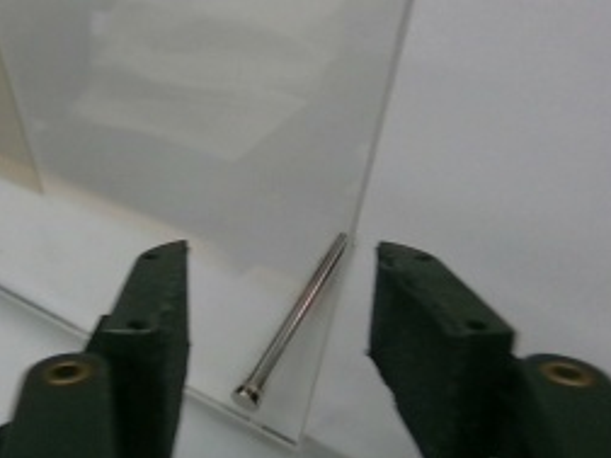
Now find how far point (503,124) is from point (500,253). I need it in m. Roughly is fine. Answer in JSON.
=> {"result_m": 0.06}
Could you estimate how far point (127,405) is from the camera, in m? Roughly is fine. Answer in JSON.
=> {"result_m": 0.07}
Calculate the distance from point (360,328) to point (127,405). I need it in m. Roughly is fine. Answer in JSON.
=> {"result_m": 0.10}
